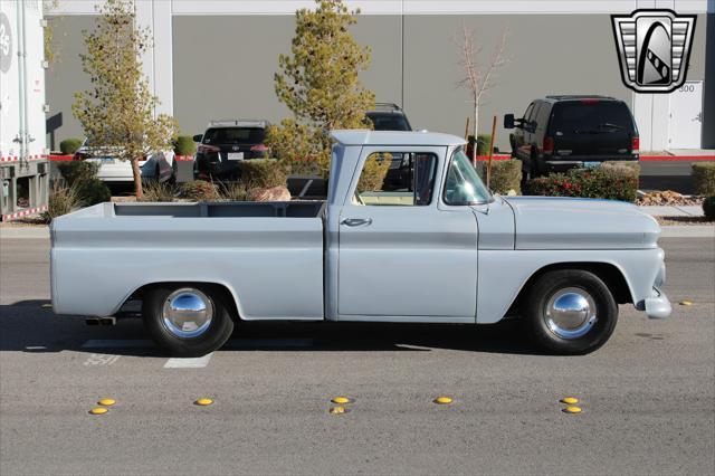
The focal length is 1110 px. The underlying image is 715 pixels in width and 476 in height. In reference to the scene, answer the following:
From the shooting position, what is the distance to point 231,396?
26.0 ft

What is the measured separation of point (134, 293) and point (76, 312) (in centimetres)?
48

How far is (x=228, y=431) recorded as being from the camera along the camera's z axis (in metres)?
7.10

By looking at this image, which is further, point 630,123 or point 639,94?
point 639,94

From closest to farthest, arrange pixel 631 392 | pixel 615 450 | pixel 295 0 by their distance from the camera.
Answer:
pixel 615 450
pixel 631 392
pixel 295 0

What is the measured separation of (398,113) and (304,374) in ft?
55.6

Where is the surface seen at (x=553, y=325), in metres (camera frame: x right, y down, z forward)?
(1.58, 0.71, 8.97)

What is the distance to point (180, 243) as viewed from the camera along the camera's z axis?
877 centimetres

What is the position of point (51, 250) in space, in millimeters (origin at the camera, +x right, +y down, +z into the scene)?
(-2418, 102, 8797)

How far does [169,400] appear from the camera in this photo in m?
7.82

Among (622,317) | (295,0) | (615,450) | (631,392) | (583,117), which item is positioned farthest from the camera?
(295,0)

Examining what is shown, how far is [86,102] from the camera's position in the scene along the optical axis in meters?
21.4

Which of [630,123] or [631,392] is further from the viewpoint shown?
[630,123]

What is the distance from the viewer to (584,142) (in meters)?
22.1

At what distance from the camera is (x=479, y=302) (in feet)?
28.8

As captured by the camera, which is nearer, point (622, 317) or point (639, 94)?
point (622, 317)

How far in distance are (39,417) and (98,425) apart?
0.48 metres

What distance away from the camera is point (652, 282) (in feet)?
29.2

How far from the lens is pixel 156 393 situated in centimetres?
800

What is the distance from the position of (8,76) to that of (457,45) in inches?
878

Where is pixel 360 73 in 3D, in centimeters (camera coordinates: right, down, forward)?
(10, -570, 3844)

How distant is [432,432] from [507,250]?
2179 millimetres

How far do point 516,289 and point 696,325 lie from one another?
249 centimetres
